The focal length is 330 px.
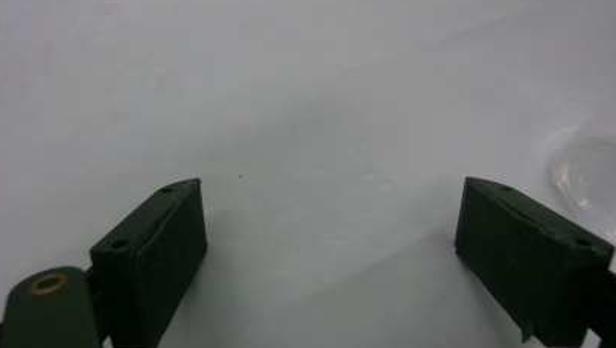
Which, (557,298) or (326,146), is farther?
(326,146)

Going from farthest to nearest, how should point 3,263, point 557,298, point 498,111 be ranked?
1. point 498,111
2. point 3,263
3. point 557,298

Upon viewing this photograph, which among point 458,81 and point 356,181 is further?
point 458,81

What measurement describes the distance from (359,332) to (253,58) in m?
0.114

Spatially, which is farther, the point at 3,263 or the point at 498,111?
the point at 498,111

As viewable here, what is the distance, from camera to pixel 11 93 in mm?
131

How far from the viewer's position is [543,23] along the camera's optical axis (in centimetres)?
15.7

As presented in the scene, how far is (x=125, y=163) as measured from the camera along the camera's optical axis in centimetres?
11.6

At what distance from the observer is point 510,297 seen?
0.236 ft

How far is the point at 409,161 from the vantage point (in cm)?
11.8

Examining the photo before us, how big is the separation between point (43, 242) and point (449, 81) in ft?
0.521

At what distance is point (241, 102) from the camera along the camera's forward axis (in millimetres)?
130

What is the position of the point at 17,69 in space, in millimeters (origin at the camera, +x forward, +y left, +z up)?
(138, 124, 45)

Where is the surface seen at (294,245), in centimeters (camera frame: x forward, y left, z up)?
(10.3, 0.4, -2.2)

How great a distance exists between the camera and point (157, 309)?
2.59 inches

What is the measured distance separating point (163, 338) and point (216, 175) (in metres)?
0.052

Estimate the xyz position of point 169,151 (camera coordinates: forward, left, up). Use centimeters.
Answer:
(11.9, 5.0, 0.8)

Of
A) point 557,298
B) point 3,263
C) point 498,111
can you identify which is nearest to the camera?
point 557,298

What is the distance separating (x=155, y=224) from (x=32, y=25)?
0.153 metres

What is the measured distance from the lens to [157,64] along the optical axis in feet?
0.460

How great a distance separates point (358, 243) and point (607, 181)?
0.087 m

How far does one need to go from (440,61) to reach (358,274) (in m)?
0.100

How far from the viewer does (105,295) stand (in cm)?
6.0
